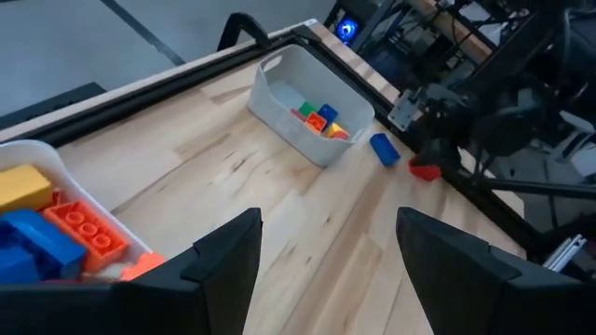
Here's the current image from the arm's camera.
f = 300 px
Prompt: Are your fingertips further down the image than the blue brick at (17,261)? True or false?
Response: False.

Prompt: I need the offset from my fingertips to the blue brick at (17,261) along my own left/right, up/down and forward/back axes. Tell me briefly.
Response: Looks like 21.2 cm left, 7.8 cm down and 8.0 cm forward.

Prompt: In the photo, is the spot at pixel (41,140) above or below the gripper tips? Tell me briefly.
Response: The spot at pixel (41,140) appears above the gripper tips in the photo.

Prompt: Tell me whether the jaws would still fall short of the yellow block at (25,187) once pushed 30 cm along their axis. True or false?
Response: false

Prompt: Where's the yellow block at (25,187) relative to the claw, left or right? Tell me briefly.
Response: Left, I think.

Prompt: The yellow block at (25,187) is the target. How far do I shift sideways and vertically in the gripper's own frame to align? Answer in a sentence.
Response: The sideways and vertical offset from the gripper's axis to the yellow block at (25,187) is 24.0 cm left and 4.3 cm down.

